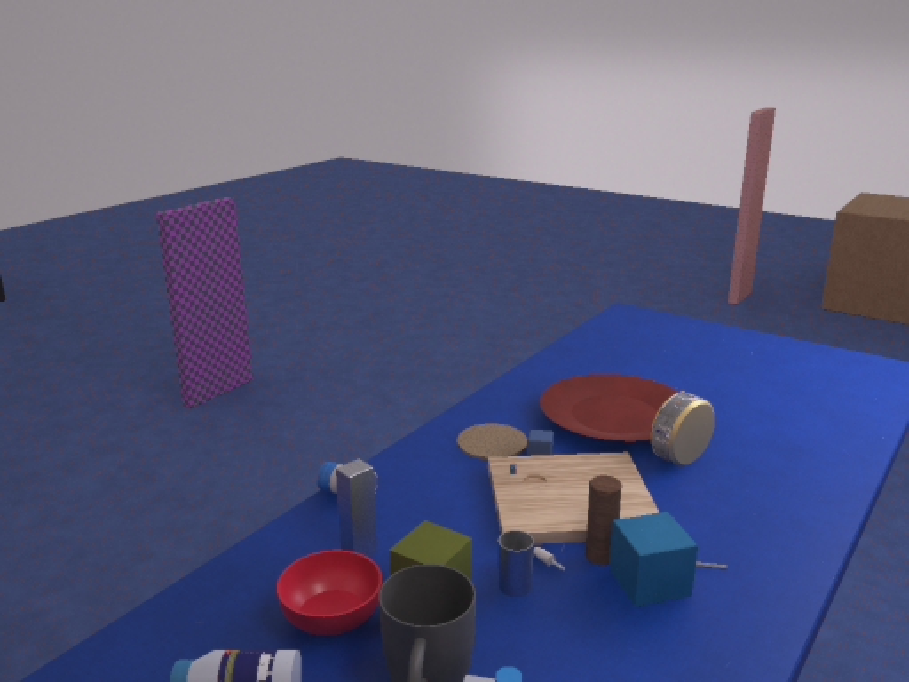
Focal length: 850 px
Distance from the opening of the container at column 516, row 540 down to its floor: 4.4 centimeters
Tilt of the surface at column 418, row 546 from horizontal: 0 degrees
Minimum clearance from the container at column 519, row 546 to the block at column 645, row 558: 8.1 centimeters
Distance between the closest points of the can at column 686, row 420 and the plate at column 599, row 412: 0.9 centimeters
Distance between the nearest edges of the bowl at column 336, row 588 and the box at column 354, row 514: 2.7 centimeters
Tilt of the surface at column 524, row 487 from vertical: 84 degrees
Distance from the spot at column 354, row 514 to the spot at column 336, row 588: 7.1 centimeters
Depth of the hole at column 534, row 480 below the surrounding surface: 0.4 centimeters
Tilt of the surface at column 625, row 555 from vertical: 1 degree
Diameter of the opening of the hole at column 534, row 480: 2.8 centimeters
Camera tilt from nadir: 68 degrees
